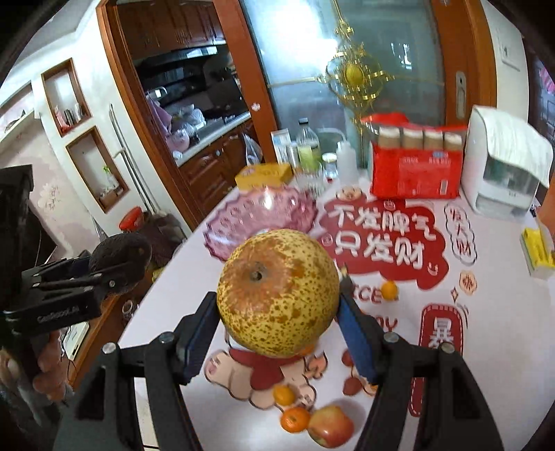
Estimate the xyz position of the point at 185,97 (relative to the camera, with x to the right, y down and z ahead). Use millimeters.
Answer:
(-947, -1446, 1656)

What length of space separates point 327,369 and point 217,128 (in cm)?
183.4

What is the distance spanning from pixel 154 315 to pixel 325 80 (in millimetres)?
844

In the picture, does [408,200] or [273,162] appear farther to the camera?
[273,162]

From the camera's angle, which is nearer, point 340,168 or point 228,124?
point 340,168

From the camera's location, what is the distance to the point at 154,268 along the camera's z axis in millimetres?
1395

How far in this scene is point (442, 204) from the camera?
46.7 centimetres

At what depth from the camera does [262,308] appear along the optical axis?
8.7 centimetres

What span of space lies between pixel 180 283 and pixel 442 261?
625mm

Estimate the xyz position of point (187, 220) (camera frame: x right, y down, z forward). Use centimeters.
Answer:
(-65.0, -13.6, 142.5)

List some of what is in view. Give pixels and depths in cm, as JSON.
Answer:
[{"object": "speckled pear", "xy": [278, 293], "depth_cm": 8.8}]

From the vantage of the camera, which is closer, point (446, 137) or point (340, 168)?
point (446, 137)

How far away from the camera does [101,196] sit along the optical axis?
1.138 metres

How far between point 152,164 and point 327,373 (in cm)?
141.4

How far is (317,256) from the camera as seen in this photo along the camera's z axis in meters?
0.098

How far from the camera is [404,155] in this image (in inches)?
16.92

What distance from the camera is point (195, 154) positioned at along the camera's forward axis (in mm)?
1395

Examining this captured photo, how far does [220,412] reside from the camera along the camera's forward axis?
0.263 metres
